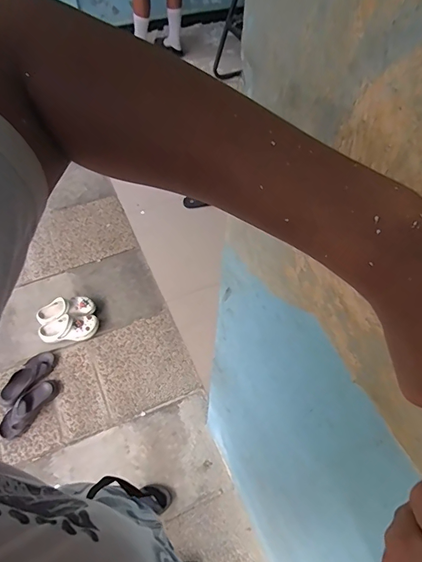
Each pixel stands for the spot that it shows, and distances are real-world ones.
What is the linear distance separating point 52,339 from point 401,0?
71.39 inches

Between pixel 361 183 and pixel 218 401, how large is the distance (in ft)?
3.42

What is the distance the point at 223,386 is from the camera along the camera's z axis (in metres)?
1.02

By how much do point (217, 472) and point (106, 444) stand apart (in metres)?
0.45

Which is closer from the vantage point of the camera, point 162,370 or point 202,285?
point 162,370

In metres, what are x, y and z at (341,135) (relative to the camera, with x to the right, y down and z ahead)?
(0.100, -0.111, 0.309)

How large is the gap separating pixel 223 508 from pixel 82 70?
1.57m

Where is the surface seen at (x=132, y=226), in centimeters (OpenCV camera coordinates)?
(-44.0, -30.6, 228.7)

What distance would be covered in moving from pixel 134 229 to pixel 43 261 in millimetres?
502

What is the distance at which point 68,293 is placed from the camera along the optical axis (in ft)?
6.31

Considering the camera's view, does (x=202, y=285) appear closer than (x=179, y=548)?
No

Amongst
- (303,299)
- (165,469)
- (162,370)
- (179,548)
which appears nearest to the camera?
(303,299)

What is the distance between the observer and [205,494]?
4.896 ft

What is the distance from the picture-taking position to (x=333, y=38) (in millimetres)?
283

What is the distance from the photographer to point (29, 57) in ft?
0.75

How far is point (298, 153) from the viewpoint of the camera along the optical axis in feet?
0.71

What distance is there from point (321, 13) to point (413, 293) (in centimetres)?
21.6

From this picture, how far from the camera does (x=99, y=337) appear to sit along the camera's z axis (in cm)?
184.7

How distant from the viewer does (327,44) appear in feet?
0.95

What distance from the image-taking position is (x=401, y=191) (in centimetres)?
20.6

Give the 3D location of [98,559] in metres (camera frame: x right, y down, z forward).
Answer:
(-0.064, 0.159, 0.225)

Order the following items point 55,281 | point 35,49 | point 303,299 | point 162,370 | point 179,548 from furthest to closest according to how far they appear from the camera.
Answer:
point 55,281 > point 162,370 > point 179,548 > point 303,299 > point 35,49

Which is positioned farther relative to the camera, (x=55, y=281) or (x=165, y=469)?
(x=55, y=281)
